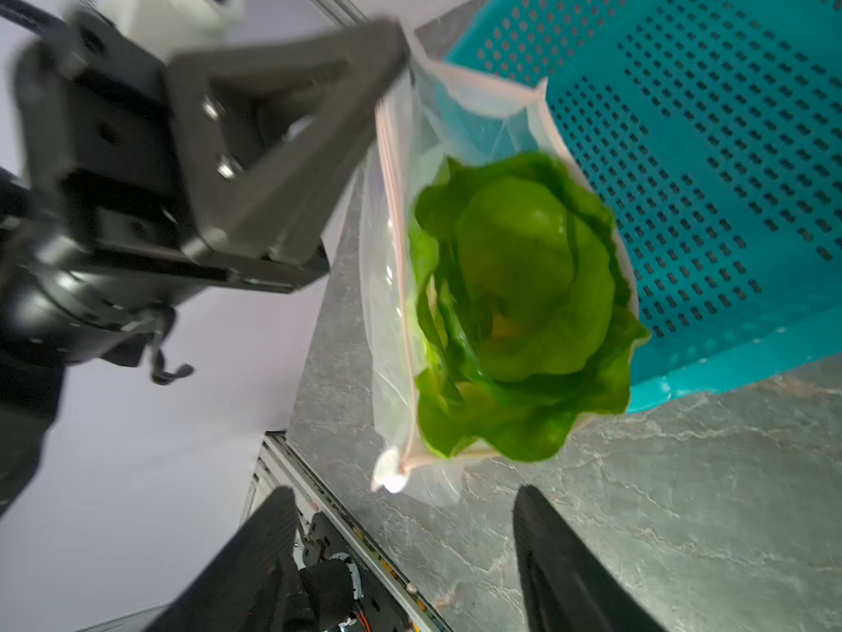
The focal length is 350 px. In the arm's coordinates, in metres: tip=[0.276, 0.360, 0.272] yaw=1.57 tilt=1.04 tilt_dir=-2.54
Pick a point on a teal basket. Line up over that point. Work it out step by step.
Teal basket: pixel (727, 110)
Going straight down, the gripper lands at: (642, 463)
Gap right in the image ~ 0.103 m
Gap up in the image ~ 0.243 m
Image right, in the arm's axes = (cos(yaw), sin(yaw)) = (cos(1.57), sin(1.57)) = (0.001, 1.000)
Image up, in the arm's axes = (-sin(yaw), cos(yaw)) = (-1.000, 0.001)
Move = gap right * image right + gap up * image up = 0.103 * (0.001, 1.000) + 0.243 * (-1.000, 0.001) = (-0.243, 0.103) m
Goal = tip + move = (0.276, 0.360) + (-0.243, 0.103) = (0.033, 0.463) m
Length of the move = sqrt((-0.243)**2 + 0.103**2) = 0.264 m
Lined up before moving (within 0.02 m)? 0.264 >= 0.02, so no
